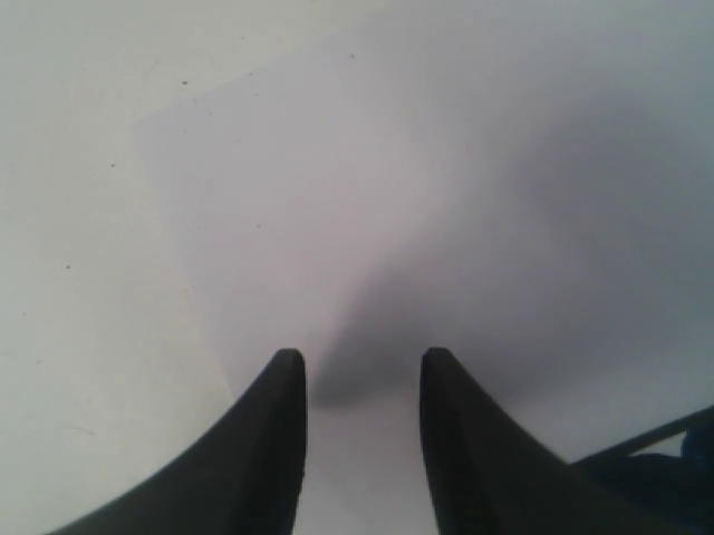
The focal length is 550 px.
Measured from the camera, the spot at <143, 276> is 13.9 centimetres away.
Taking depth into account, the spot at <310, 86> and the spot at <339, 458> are 9.2 centimetres apart.
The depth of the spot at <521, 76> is 13.7 centimetres.
